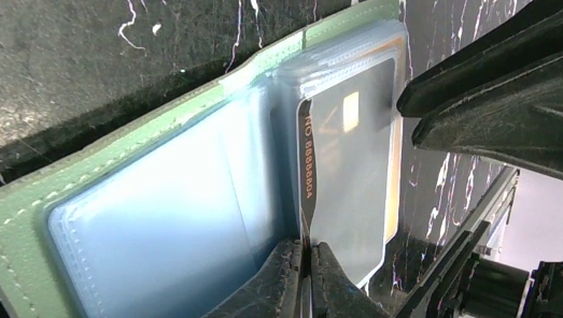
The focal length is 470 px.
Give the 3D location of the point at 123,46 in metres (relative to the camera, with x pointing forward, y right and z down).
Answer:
(0.095, -0.031, -0.022)

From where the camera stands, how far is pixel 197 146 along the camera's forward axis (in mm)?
103

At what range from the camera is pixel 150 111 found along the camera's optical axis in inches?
4.07

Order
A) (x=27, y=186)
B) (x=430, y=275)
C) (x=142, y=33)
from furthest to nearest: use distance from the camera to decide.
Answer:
(x=430, y=275) → (x=142, y=33) → (x=27, y=186)

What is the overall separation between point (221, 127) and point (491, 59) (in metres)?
0.093

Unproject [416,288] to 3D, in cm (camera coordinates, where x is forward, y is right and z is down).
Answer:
(33.6, 10.1, 9.7)

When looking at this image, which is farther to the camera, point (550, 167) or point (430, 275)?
point (430, 275)

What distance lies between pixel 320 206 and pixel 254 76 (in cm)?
4.2

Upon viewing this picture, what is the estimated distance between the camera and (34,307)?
79 mm

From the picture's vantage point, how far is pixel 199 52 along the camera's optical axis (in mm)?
112

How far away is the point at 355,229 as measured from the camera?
157mm

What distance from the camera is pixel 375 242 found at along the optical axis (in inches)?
6.80

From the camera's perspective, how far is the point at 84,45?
8.8 centimetres

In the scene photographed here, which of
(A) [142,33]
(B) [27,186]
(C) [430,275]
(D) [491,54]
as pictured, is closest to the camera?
(B) [27,186]

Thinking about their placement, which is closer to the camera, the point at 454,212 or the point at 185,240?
the point at 185,240

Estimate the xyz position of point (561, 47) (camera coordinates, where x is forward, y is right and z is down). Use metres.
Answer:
(0.147, 0.091, -0.036)

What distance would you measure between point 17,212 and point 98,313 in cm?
2.5

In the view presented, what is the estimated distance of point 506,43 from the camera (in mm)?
144

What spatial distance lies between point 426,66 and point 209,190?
0.584 ft

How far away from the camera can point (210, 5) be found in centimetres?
11.2

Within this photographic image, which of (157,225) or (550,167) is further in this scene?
(550,167)

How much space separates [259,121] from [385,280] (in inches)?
7.19

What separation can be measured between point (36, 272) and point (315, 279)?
5.6cm
